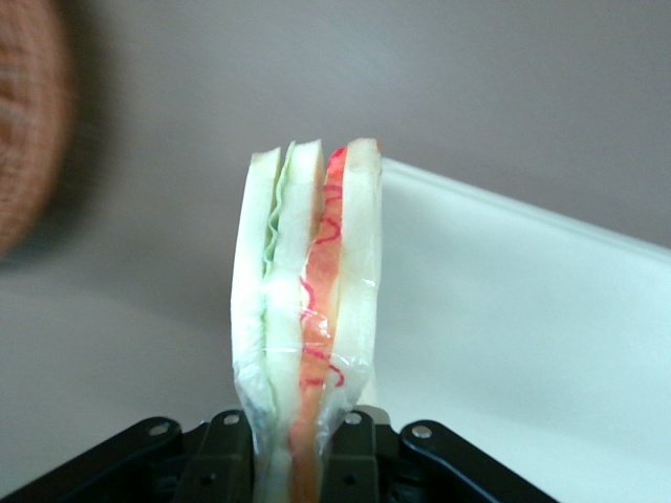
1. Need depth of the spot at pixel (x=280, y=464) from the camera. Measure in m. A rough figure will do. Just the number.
0.11
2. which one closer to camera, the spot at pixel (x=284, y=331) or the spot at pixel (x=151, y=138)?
spot at pixel (x=284, y=331)
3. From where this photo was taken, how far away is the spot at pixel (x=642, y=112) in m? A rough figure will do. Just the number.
0.25
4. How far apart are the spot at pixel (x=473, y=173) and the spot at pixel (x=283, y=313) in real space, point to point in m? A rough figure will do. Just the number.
0.20
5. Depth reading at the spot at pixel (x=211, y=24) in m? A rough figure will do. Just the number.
0.25
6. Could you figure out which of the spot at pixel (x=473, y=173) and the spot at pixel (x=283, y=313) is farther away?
spot at pixel (x=473, y=173)
